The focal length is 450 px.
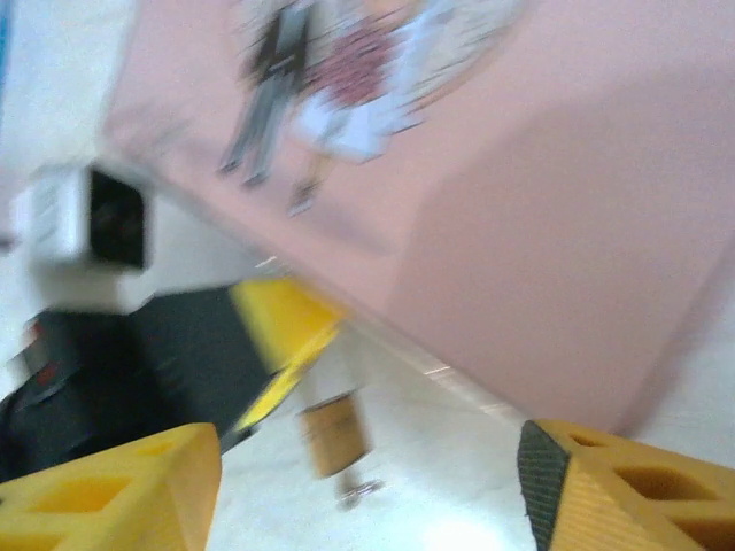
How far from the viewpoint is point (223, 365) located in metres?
0.154

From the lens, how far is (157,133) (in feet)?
0.621

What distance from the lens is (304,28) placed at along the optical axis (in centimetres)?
14.8

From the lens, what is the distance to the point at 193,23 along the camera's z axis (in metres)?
0.178

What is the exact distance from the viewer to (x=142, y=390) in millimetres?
160

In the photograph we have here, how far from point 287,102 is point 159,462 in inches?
4.66

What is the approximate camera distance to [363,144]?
13.6cm

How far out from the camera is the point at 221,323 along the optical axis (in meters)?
0.156

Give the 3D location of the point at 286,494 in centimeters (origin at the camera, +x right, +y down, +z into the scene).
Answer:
(-4.2, 12.2, 25.2)

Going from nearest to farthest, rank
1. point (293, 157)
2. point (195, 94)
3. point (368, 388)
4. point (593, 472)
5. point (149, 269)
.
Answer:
1. point (593, 472)
2. point (293, 157)
3. point (195, 94)
4. point (368, 388)
5. point (149, 269)

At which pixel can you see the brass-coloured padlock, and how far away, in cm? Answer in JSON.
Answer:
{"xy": [332, 434], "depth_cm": 18.1}

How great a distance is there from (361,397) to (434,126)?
0.485 feet

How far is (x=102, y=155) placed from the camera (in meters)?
0.368

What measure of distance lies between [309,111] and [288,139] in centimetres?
1.1

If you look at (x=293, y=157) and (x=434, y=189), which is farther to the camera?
(x=293, y=157)

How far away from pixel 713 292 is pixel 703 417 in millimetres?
44

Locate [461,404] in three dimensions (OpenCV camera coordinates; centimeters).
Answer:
(4.4, 5.7, 20.2)
